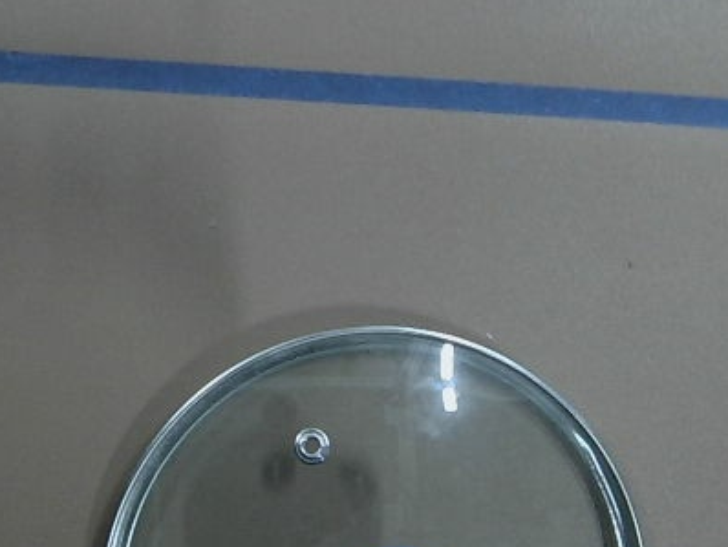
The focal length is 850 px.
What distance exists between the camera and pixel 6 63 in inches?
10.27

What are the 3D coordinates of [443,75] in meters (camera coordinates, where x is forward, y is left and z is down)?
(0.278, -0.026, -0.064)

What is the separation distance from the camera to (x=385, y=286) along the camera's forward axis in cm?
27.5

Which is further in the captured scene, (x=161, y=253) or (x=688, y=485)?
(x=688, y=485)

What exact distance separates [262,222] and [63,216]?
63 mm

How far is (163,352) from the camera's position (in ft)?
0.88

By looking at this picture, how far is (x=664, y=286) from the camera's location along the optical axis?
0.941 ft

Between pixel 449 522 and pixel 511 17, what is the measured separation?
16.5 centimetres

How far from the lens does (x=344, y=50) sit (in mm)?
274

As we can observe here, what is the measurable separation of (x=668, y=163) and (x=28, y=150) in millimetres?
207

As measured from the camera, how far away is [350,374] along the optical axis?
0.896 feet

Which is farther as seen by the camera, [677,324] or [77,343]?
[677,324]

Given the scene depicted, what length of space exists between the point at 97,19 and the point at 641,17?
176 millimetres

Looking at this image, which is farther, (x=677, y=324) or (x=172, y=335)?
(x=677, y=324)

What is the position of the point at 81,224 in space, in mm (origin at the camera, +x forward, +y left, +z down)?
(264, 89, -16)

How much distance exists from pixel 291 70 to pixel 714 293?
157mm

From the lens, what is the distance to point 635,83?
0.28 metres

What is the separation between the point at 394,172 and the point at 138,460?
123 mm

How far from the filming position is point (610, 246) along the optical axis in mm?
284

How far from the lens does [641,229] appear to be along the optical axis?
0.937ft

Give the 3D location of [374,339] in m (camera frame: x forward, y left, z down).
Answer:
(0.274, -0.003, 0.021)
